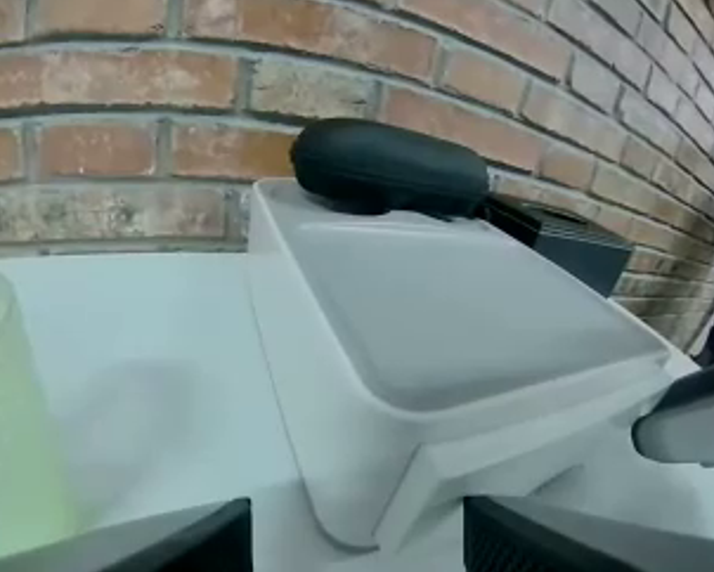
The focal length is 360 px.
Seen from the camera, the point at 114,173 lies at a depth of 0.27 m.
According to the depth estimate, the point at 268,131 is 0.30 m from the camera.
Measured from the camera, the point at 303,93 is 0.30 m away.
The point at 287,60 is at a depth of 0.28 m.
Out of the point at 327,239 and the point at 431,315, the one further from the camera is the point at 327,239.
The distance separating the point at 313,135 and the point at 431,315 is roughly 0.14 m.
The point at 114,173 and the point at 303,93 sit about 0.18 m from each other.
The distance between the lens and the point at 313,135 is 0.22 m.
